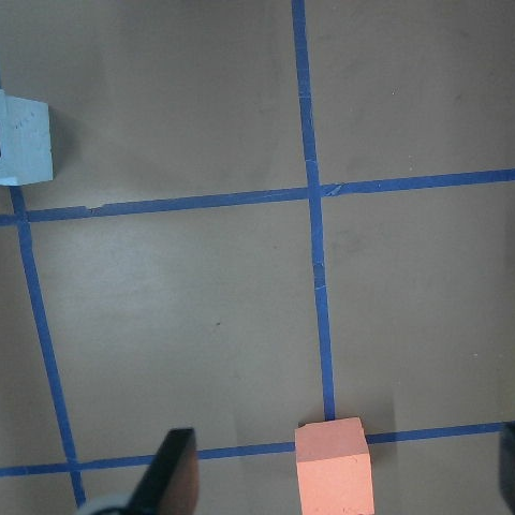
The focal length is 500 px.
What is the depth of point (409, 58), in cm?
39.4
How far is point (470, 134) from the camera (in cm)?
40.9
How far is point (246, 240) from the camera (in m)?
0.42
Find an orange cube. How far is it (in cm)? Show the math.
Position in the image: (333, 455)
Edges: (297, 471), (370, 465)
Size in the image = √((370 - 297)² + (471 - 465)²) = 73 px
Actual size ≈ 6.0 cm
Distance = focal length · actual size / size in the image = 500 · 6.0 / 73 = 41.1 cm
